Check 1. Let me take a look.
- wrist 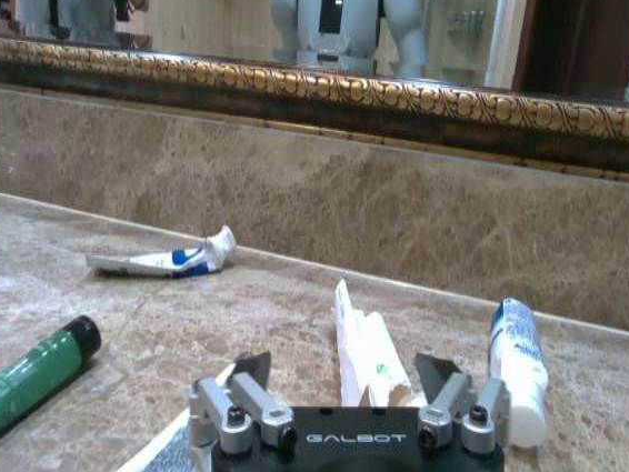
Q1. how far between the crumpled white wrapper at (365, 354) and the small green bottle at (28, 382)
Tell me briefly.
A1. Close to 8.4 inches.

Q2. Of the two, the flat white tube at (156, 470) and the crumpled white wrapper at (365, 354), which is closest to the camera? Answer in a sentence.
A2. It's the flat white tube.

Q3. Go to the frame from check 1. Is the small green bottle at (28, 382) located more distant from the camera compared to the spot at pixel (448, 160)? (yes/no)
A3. No

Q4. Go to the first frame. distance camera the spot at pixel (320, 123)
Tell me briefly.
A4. 17.3 inches or so.

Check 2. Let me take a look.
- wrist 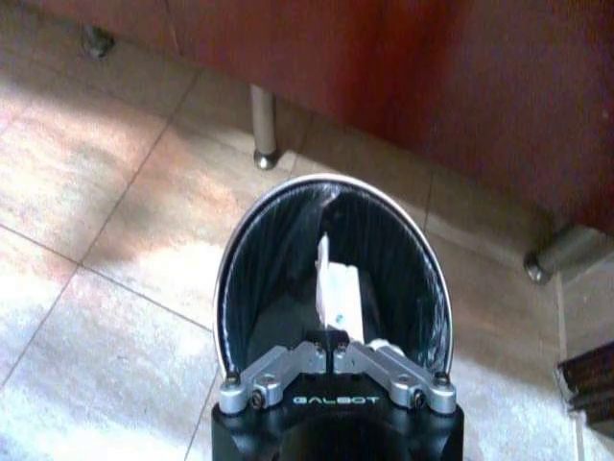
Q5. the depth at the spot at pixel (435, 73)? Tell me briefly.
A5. 15.4 inches or so.

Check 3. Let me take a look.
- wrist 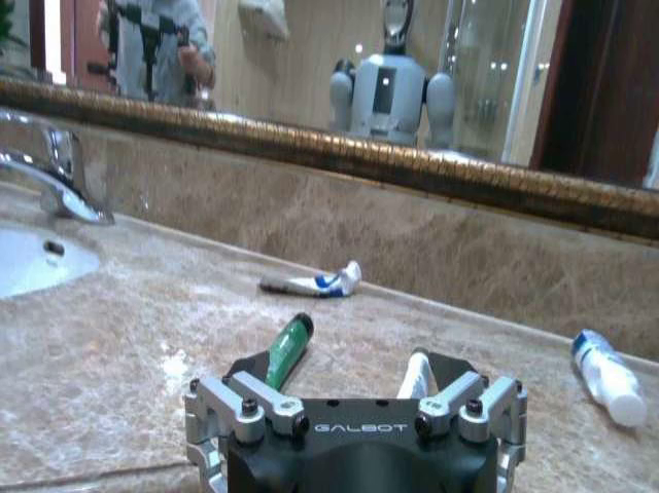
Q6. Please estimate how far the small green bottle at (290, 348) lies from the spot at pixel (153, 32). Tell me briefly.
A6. Straight line: 63.6 inches.

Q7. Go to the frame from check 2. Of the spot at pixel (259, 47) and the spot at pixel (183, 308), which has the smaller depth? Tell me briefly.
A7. Closer: the spot at pixel (259, 47)

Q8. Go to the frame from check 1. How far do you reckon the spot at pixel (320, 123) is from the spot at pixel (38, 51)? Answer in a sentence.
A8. My estimate is 15.9 inches.

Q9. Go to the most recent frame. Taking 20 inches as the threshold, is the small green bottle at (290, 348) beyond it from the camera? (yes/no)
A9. No

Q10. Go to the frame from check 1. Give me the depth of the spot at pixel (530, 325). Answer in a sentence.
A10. It's roughly 11.7 inches from the lens.

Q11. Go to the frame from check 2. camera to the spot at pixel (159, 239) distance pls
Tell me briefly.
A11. Estimated at 23.5 inches.

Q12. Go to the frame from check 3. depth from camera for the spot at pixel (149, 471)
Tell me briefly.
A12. Depth: 7.6 inches.

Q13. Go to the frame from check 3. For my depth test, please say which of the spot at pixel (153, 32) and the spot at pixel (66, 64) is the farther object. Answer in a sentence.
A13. The spot at pixel (66, 64), it's more distant.

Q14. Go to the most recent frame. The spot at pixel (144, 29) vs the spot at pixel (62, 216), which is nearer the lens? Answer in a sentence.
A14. That's the spot at pixel (62, 216).

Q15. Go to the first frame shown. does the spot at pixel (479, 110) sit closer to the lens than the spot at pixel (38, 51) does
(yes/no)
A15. Yes

